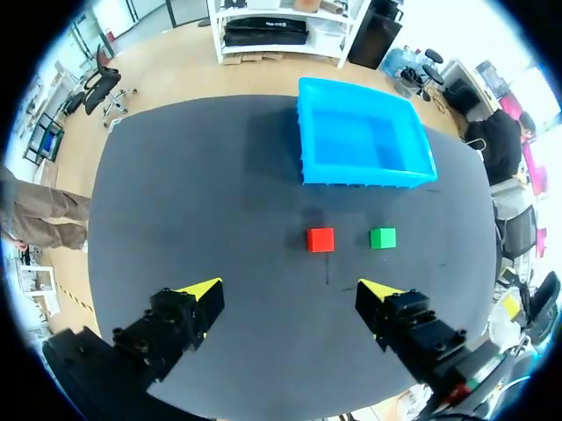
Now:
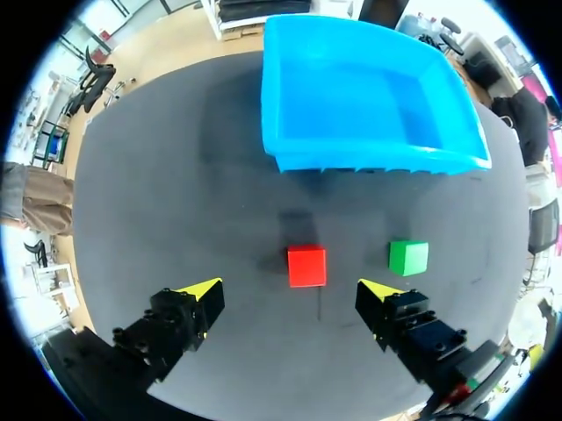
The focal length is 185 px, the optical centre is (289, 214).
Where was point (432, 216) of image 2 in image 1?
[399, 215]
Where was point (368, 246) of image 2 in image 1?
[356, 232]
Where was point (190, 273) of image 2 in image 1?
[232, 253]
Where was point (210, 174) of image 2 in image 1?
[252, 182]
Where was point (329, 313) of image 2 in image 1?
[335, 279]
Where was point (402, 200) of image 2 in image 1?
[377, 204]
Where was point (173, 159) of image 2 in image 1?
[220, 168]
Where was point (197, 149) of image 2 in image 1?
[241, 164]
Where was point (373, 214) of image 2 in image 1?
[359, 212]
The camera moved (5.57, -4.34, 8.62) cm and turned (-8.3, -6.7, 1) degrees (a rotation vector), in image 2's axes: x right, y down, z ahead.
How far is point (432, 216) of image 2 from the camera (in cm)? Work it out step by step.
Match in image 1: (399, 215)
Lens distortion: too large to triangulate
Estimated depth ≈ 16.5 cm
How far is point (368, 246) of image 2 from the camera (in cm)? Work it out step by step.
Match in image 1: (356, 232)
Lens distortion: too large to triangulate
Estimated depth ≈ 16.5 cm
